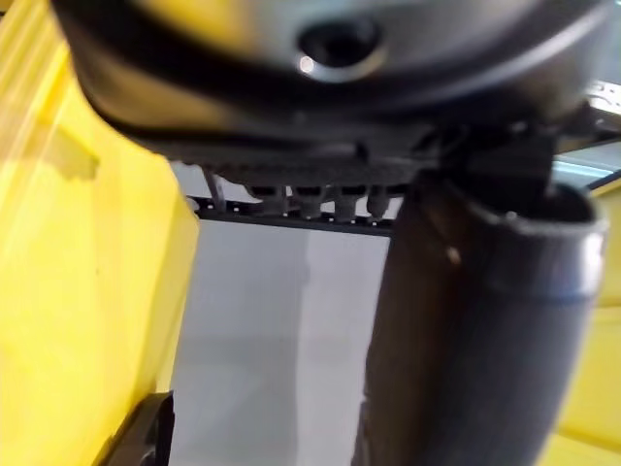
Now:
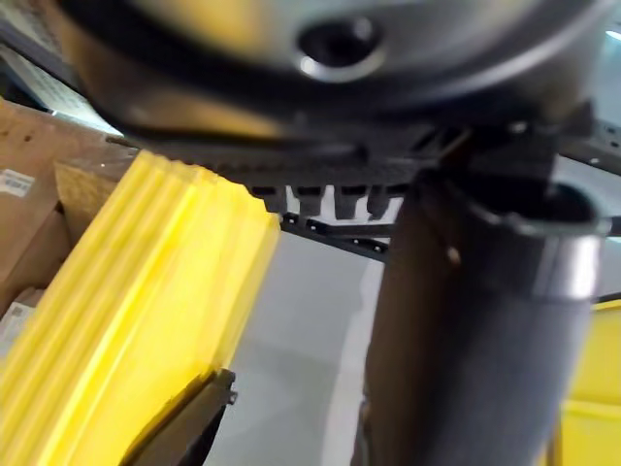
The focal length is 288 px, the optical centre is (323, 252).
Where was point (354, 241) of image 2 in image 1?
[283, 213]
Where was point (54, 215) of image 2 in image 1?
out of view
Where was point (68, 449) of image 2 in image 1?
out of view
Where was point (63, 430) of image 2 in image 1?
out of view
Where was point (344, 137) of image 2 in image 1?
on the gripper
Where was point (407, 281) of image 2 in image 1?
on the gripper
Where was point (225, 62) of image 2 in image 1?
on the gripper
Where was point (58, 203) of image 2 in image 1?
out of view
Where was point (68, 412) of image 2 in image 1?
out of view
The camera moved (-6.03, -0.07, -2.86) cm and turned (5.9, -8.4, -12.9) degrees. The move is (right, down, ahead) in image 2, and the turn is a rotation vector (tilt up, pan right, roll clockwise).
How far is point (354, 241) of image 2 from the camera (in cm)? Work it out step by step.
Match in image 1: (283, 213)
Lens distortion: small
Corrected for the turn = (283, 213) rotated by (-5.9, 8.4, 12.9) degrees = (332, 240)
Parallax in x = 332 − 354 = -22 px
Pixels from centre = 332 − 323 = 9 px
Depth = (focal length × move right − pixels from centre × move ahead) / parallax = (288 × (-6.03) − 9 × (-2.86)) / (-22) = (-1736.64 − (-25.74)) / (-22) = -1710.9 / (-22) = 77.8 cm
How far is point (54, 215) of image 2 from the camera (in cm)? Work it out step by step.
Match in image 1: out of view, so can't triangulate
Depth by eye ≈ 38.6 cm
